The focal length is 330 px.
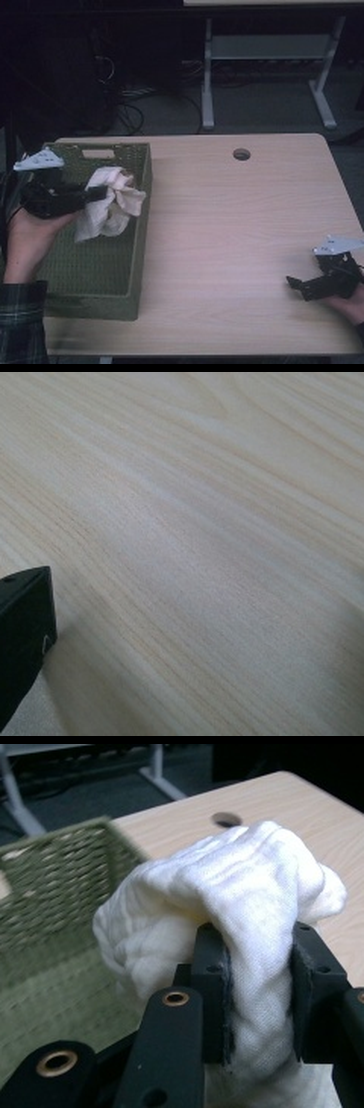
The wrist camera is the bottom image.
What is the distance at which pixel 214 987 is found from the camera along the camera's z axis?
7.7 centimetres

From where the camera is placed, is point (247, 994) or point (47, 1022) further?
point (47, 1022)

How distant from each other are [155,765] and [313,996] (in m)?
2.030

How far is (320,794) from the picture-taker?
61.3cm

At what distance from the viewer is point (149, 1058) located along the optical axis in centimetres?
5.6

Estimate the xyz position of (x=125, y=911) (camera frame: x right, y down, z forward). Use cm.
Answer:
(-2.2, -0.6, 13.7)

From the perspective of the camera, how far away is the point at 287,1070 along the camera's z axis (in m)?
0.087

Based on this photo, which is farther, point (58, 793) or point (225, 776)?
point (58, 793)

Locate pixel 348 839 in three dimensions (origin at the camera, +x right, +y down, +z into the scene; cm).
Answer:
(28.0, -14.8, 52.4)

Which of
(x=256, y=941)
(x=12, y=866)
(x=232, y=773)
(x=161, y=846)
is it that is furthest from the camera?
(x=232, y=773)

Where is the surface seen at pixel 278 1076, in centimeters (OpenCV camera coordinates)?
(2.6, 4.1, 8.7)

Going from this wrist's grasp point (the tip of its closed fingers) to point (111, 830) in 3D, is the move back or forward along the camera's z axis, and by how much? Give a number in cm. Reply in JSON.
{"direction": "forward", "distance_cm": 18.3}

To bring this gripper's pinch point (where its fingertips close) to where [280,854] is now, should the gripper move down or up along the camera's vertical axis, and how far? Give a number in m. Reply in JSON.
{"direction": "up", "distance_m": 0.032}

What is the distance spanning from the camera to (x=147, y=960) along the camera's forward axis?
12.2 centimetres

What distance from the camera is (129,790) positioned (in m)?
1.868

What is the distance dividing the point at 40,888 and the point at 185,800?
0.329m

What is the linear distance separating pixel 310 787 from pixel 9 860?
1.874ft

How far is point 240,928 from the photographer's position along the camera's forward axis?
0.292 ft

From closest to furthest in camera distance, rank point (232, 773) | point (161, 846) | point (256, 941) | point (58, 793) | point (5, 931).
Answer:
point (256, 941), point (5, 931), point (161, 846), point (232, 773), point (58, 793)

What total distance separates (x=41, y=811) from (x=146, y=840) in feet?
4.652

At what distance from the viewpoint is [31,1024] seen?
296mm

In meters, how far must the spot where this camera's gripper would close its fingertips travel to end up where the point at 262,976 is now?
0.027

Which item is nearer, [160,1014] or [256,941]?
[160,1014]

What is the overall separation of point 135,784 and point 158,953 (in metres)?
1.985

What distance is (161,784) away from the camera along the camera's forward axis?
1898mm

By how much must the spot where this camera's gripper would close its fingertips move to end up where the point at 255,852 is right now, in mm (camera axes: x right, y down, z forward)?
(2, -34, 4)

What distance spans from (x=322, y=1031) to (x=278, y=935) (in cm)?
2.7
